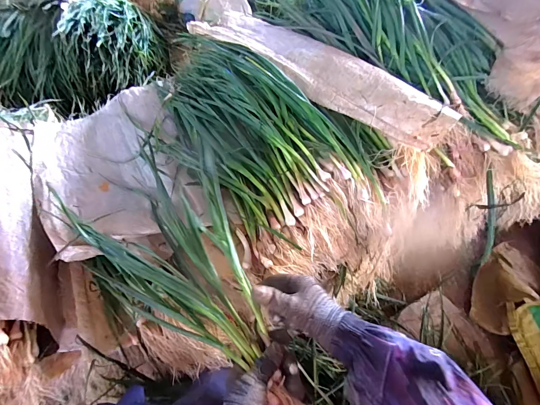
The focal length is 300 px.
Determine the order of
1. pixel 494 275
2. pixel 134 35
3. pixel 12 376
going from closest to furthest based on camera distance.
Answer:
pixel 12 376, pixel 494 275, pixel 134 35

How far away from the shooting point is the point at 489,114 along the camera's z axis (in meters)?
0.542

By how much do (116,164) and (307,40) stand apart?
18.43 inches

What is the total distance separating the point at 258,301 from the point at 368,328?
0.127 meters

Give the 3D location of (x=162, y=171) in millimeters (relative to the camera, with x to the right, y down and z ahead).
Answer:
(-194, -55, 541)

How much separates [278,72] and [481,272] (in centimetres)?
86.4

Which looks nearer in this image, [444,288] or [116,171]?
[116,171]

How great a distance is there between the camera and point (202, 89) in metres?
0.640

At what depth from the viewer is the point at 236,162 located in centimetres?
50.9

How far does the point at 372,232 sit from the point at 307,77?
29.3cm

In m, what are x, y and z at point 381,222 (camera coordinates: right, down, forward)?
(0.178, 0.031, 0.477)

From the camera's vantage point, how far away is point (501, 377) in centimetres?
74.8

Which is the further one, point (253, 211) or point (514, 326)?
point (514, 326)

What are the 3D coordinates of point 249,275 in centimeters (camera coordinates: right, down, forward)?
(-3.1, 11.2, 45.9)

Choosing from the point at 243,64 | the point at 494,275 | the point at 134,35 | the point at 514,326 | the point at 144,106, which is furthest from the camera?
the point at 134,35

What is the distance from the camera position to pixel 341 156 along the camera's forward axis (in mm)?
478

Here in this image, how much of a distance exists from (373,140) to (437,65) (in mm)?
181

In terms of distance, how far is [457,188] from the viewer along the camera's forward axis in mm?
572

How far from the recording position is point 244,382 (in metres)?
0.325

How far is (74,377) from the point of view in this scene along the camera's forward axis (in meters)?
0.529

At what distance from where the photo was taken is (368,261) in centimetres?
53.2

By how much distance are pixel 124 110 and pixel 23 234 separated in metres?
0.351

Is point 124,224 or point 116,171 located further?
point 116,171
